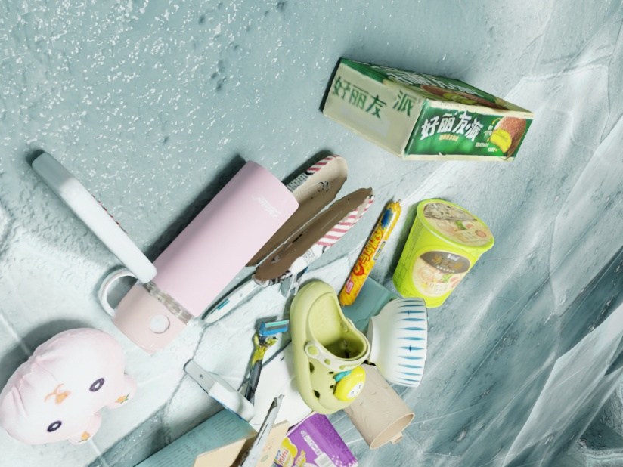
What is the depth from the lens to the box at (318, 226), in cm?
72.8
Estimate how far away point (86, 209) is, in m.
0.538
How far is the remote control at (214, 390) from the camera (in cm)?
81.4
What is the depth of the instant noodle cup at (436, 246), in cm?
96.0
